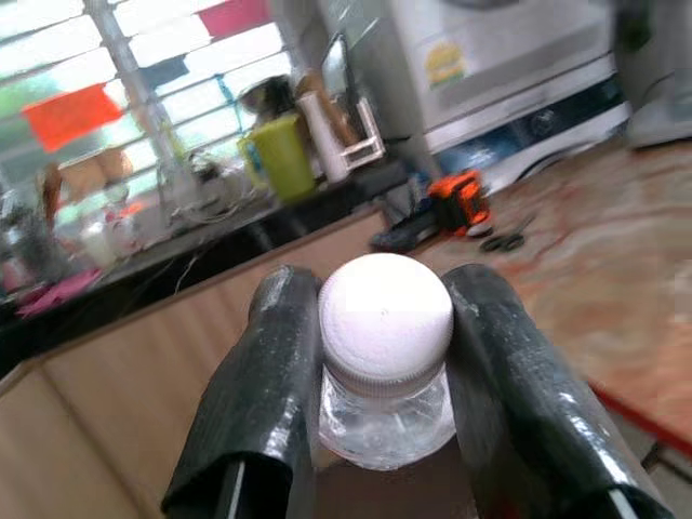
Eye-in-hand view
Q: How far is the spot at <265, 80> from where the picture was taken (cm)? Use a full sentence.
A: The depth of the spot at <265, 80> is 122.8cm.
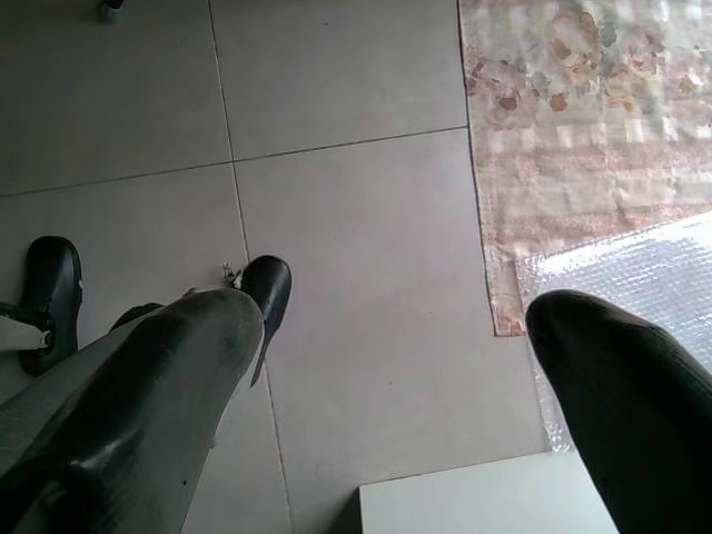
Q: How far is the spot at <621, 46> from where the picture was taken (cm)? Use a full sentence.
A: The depth of the spot at <621, 46> is 66.2cm.
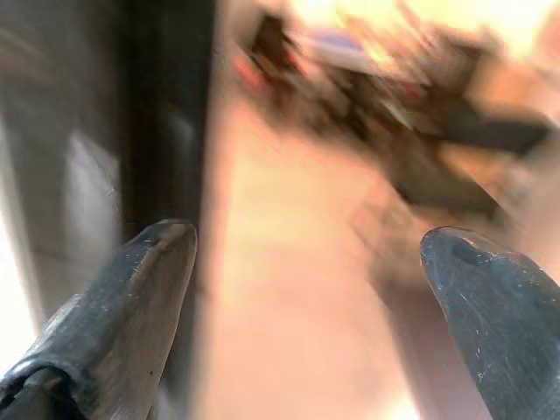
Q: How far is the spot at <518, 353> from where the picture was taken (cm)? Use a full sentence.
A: The depth of the spot at <518, 353> is 6.5cm.
